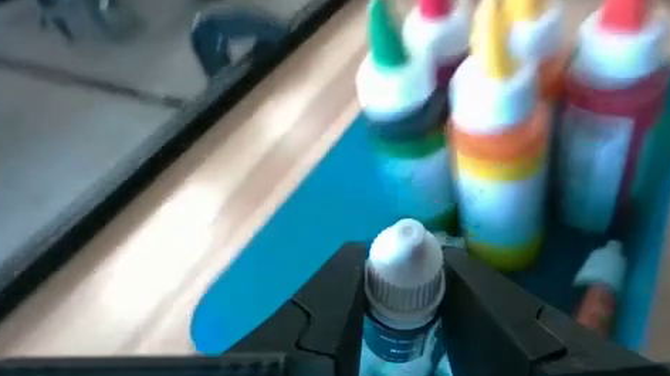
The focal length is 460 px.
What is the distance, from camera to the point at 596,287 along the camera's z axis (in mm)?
169

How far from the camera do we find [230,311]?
167 mm

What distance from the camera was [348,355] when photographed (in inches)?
2.76

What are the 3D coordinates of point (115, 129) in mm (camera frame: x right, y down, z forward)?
(-1055, -281, 2298)

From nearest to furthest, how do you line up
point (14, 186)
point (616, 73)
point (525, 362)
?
point (525, 362), point (616, 73), point (14, 186)

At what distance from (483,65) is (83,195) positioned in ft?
0.94

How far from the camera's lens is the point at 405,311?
88 millimetres

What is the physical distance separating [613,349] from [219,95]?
34.8 cm

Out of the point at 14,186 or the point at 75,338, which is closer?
the point at 75,338

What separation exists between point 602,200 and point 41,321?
11.70 inches

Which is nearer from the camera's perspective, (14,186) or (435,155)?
(435,155)

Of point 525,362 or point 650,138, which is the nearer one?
point 525,362

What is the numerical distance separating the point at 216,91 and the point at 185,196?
10.2 centimetres

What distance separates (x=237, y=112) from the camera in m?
0.37

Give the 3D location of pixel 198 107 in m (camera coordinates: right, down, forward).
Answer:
(-0.105, -0.063, 0.365)

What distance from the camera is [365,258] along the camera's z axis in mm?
96

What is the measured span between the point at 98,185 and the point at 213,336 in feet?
0.70

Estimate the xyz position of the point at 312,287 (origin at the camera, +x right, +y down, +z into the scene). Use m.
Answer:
(-0.004, 0.017, 0.080)

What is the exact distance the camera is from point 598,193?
18.0cm

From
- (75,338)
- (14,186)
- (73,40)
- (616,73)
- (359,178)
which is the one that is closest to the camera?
(616,73)

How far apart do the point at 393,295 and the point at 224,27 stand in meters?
0.38

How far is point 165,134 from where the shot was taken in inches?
13.77

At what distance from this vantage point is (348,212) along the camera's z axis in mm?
206
